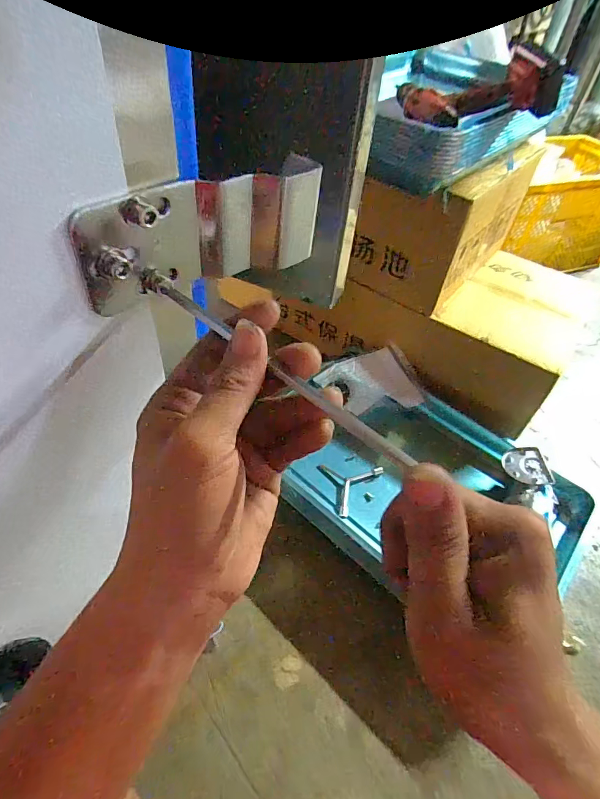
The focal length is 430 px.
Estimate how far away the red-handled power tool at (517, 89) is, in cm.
64.3
